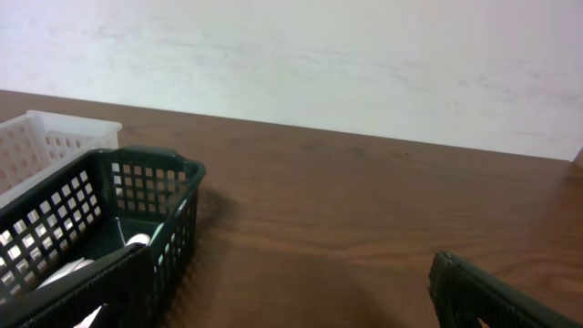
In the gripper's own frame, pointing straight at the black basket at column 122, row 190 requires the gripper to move down.
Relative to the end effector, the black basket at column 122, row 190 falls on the left.
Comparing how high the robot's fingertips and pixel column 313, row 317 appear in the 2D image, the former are higher.
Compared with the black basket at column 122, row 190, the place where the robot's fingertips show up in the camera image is lower.
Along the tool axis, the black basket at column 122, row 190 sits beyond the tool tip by 0.207 m.
